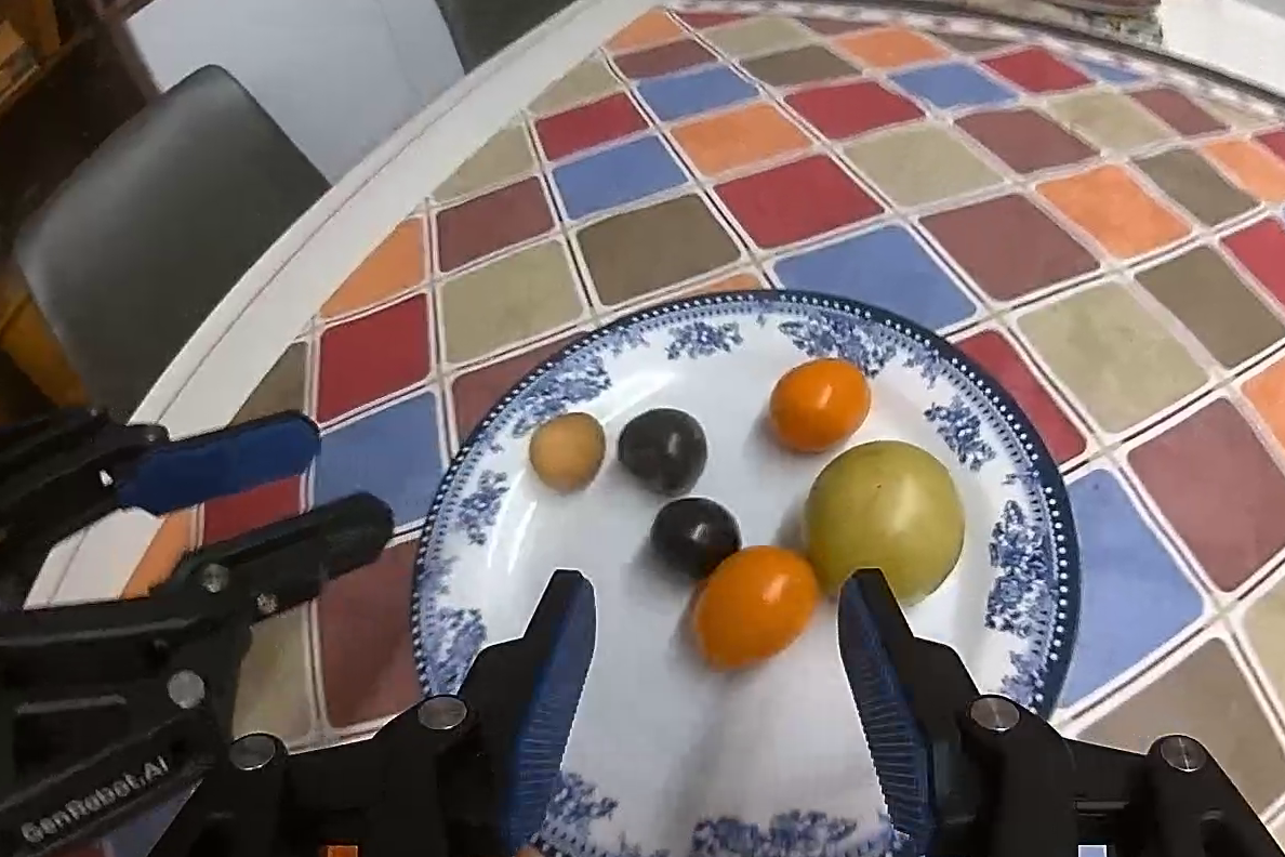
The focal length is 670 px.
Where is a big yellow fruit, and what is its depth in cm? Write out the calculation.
Location: (883, 504)
Edges: (805, 510), (964, 528)
Span in the image = √((964 - 805)² + (528 - 510)²) = 160 px
True span ≈ 4.5 cm
Depth = focal length · true span / span in the image = 670 · 4.5 / 160 = 18.8 cm
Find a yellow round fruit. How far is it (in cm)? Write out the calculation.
Location: (565, 450)
Edges: (533, 470), (604, 435)
Span in the image = √((604 - 533)² + (470 - 435)²) = 79 px
True span ≈ 2.8 cm
Depth = focal length · true span / span in the image = 670 · 2.8 / 79 = 23.7 cm
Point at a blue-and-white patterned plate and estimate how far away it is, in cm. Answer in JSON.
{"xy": [709, 788], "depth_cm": 16.5}
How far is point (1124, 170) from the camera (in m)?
0.312
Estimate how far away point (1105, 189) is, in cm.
30.2
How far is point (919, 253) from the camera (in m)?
0.287
